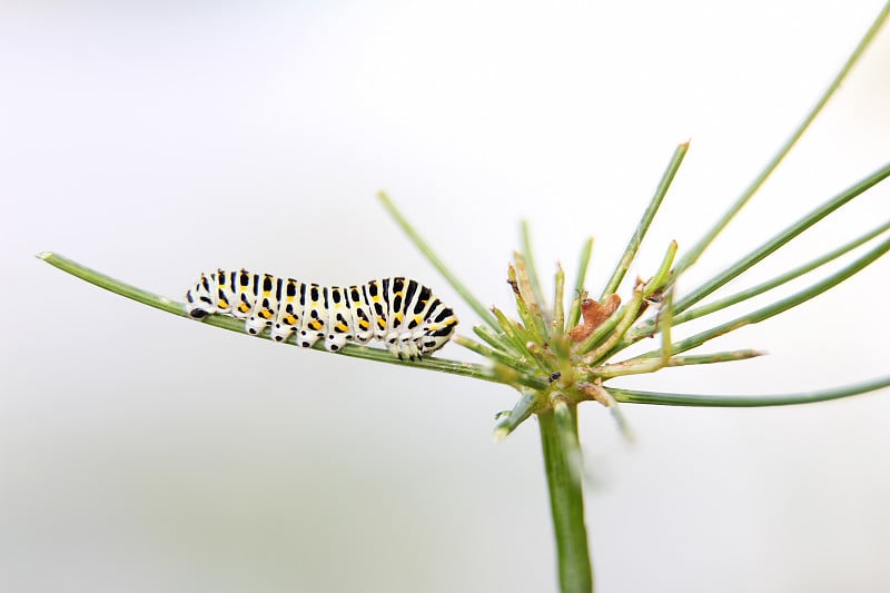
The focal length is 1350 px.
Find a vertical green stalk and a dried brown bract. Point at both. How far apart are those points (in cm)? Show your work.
Vertical green stalk: pixel (566, 503), depth: about 11.1 cm
Dried brown bract: pixel (594, 316), depth: about 12.0 cm
Difference across the image: about 1.6 cm
Depth difference = 12.0 - 11.1 = 0.9 cm
Straight-line distance = sqrt(difference across the image^2 + depth difference^2) = sqrt(1.6^2 + 0.9^2) = 1.8 cm
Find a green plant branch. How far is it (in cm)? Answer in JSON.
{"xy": [237, 327], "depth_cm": 12.5}
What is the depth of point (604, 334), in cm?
11.9
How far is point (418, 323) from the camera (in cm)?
14.9
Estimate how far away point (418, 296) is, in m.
0.15
